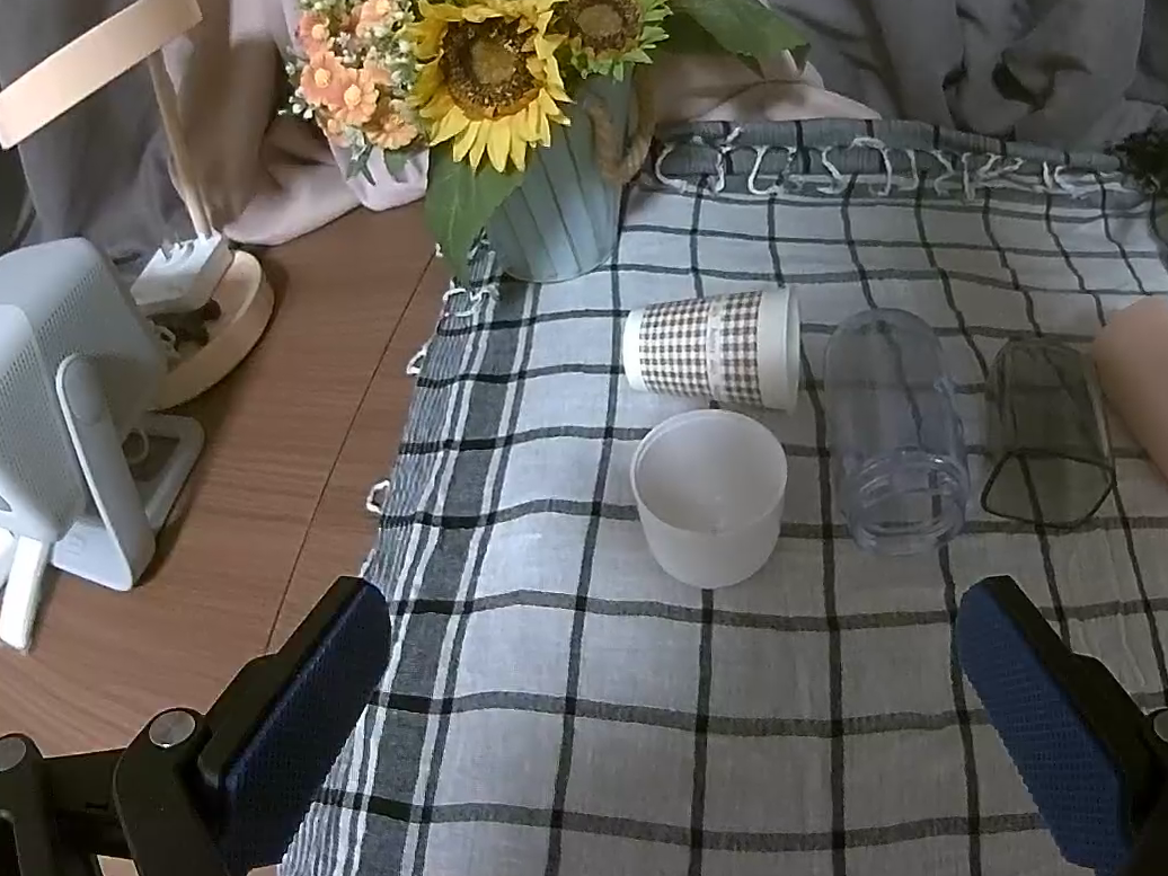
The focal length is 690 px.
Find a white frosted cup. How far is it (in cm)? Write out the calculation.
Position in the image: (709, 477)
Opposite edges: (708, 409), (708, 587)
Span in pixels = 587 - 409 = 178 px
Real span ~ 8.2 cm
Distance from the camera = focal length * real span / span in pixels = 690 * 8.2 / 178 = 31.8 cm
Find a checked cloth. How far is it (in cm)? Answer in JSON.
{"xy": [627, 813], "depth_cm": 25.0}
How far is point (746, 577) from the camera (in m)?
0.327
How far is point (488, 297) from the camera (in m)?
0.492
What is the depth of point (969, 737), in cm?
25.9
